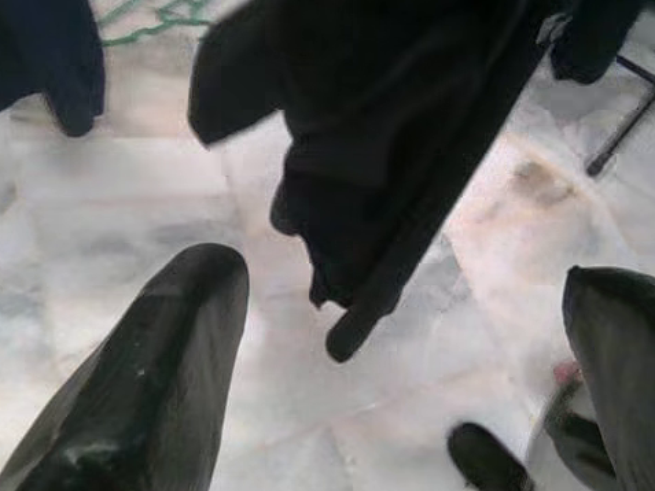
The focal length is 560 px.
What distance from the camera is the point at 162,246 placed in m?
0.854

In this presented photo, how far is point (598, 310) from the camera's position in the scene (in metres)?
0.088

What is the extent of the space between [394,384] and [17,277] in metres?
0.557

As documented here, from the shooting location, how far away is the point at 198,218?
879 mm

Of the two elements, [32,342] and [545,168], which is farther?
[545,168]

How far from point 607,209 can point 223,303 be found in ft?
3.450

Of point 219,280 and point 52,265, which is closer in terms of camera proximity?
point 219,280

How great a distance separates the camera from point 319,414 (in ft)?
2.517

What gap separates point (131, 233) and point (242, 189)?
18.3 centimetres

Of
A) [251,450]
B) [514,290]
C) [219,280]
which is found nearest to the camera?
[219,280]

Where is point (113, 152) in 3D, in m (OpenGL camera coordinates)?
(-0.347, 0.151, -0.914)

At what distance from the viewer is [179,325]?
69mm

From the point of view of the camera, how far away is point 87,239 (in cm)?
84.7

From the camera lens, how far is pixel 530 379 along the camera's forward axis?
0.829 m

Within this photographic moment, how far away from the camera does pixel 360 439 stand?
29.87 inches

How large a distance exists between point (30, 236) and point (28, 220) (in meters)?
0.029

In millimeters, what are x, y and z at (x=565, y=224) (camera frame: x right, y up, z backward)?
(421, 38, -961)
